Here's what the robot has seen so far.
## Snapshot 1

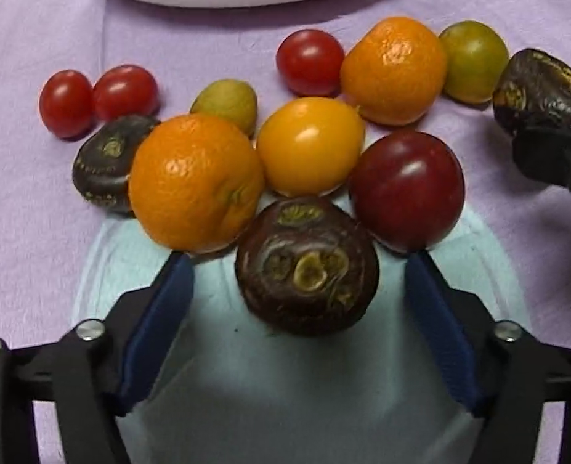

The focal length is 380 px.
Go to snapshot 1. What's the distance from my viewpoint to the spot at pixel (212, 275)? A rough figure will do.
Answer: Approximately 13 cm.
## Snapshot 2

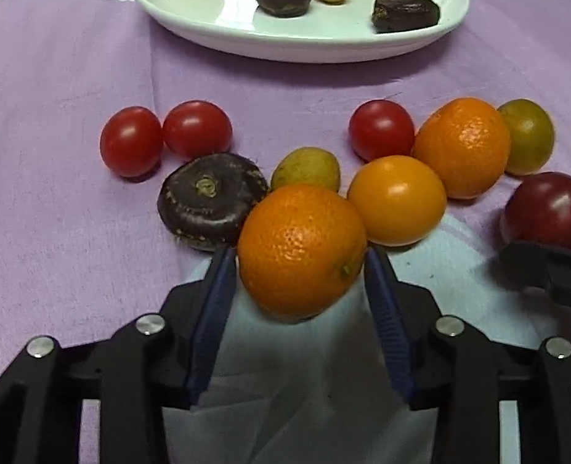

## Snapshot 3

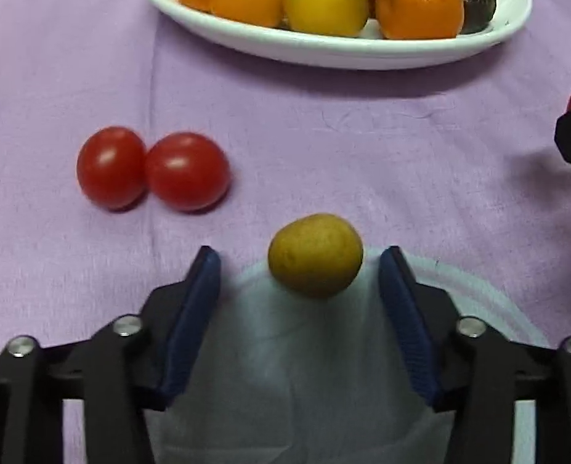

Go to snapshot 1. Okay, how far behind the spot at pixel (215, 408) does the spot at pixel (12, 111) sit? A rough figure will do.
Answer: Roughly 5 cm farther from the camera.
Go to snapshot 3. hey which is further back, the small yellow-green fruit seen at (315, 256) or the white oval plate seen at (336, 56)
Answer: The white oval plate is the farther one.
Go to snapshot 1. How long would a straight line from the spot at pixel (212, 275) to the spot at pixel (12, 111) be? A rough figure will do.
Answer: About 15 cm.
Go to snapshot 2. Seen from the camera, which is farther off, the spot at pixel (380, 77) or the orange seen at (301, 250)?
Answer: The spot at pixel (380, 77), by depth.
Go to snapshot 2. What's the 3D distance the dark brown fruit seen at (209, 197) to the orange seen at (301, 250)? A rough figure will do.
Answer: The distance is about 5 cm.
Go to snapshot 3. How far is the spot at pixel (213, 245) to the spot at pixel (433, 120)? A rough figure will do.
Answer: About 11 cm, straight-line.
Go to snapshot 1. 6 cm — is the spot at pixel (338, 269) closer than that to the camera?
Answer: no
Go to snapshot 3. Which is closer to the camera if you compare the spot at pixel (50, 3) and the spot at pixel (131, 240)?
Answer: I'd say the spot at pixel (131, 240).
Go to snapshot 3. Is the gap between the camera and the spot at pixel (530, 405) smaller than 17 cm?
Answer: yes
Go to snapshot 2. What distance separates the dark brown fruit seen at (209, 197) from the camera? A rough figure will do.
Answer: The dark brown fruit seen at (209, 197) sits about 14 cm away.
